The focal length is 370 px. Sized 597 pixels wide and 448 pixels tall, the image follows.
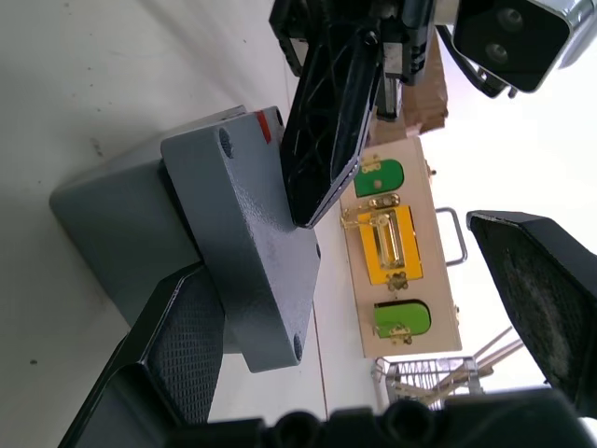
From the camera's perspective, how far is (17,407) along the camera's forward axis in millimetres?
82

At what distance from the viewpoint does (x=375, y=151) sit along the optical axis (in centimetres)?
51.7

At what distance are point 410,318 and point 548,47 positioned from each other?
39.9 centimetres

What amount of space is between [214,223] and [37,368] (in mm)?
56

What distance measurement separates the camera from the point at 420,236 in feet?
1.59

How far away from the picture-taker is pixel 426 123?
633mm

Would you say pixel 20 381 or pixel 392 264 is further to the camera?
pixel 392 264

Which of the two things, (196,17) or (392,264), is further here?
(392,264)

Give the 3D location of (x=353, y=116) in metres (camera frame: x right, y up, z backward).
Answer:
(0.017, 0.034, -0.119)

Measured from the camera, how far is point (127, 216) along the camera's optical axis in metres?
0.10

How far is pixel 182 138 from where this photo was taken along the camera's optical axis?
0.08 metres

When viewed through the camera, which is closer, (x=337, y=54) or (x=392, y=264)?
(x=337, y=54)

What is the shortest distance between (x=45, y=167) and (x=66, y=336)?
0.05 m

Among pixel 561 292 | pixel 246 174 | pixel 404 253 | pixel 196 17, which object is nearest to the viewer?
pixel 561 292

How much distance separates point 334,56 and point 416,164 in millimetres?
411

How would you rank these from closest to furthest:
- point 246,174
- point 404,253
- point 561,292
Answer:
point 561,292
point 246,174
point 404,253

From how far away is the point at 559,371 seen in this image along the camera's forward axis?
0.214 feet

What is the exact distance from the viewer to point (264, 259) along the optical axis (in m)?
0.09

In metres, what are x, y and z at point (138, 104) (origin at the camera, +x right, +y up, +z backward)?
(-0.064, 0.046, -0.141)

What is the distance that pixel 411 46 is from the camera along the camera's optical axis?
0.13 meters

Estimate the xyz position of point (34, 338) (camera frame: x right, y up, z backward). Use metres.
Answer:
(-0.065, -0.028, -0.087)

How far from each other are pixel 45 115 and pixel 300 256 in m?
0.09

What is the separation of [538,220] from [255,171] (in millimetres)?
67
